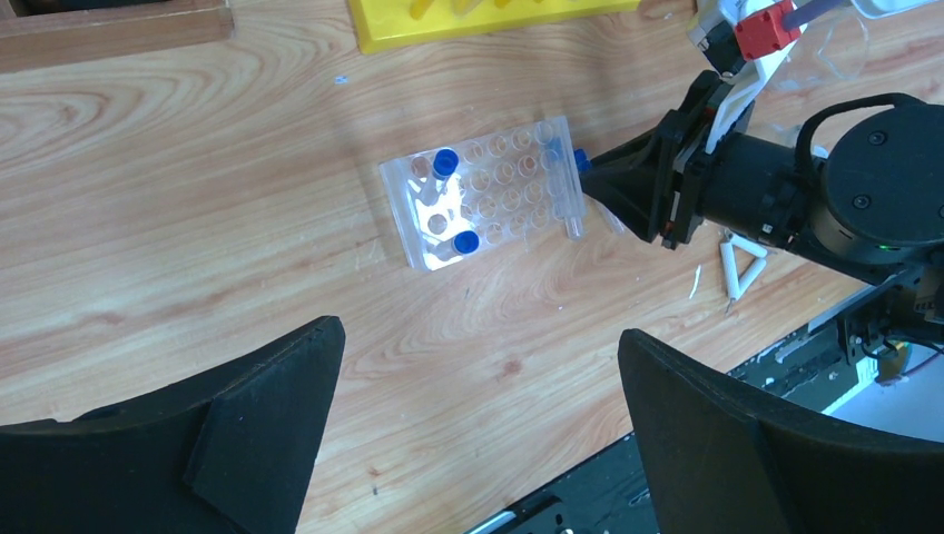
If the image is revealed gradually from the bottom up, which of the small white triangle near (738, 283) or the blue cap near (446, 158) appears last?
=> the blue cap
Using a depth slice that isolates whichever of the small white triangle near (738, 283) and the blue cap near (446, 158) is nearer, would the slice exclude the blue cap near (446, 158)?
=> no
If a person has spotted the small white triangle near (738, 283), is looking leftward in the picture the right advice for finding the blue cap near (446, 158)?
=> yes
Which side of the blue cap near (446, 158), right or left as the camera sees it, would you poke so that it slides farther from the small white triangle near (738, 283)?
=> right
